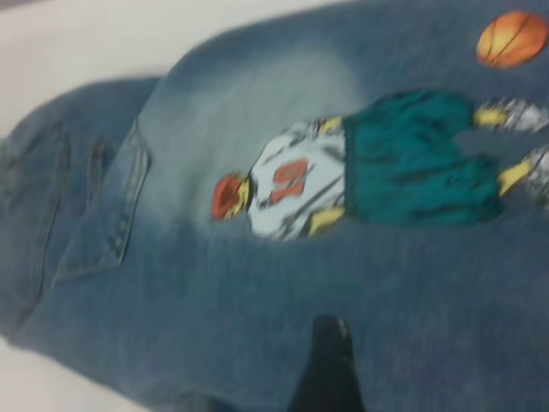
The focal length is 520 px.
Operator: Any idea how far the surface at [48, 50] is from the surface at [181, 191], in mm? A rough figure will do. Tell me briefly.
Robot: They're about 350 mm apart.
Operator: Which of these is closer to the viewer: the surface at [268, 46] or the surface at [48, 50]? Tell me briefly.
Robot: I'd say the surface at [268, 46].
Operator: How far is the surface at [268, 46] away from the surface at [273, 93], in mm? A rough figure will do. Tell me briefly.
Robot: 29 mm
